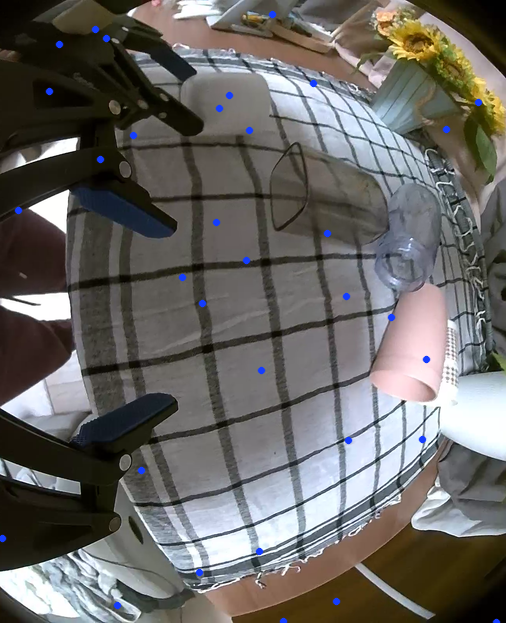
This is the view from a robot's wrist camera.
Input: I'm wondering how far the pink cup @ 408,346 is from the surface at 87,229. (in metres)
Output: About 0.275 m
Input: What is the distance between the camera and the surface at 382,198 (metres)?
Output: About 0.163 m
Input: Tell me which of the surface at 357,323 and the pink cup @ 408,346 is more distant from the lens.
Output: The surface at 357,323
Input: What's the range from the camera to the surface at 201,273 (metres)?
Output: About 0.169 m
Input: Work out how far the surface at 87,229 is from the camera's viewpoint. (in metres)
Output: About 0.146 m
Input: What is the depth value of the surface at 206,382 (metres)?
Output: About 0.165 m
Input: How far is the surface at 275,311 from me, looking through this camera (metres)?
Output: About 0.184 m
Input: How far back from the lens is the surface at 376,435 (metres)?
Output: About 0.210 m
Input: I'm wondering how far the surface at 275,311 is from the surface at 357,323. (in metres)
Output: About 0.088 m
